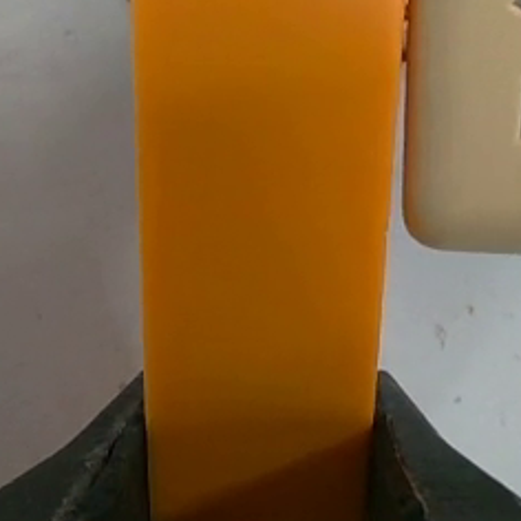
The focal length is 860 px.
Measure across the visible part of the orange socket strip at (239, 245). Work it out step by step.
Actual size ≈ 3.0 cm
Opposite edges: (142, 245), (385, 245)
Size in pixels = 385 − 142 = 243 px
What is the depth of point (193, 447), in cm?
11.5
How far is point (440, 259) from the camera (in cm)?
25.4
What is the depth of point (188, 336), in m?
0.109
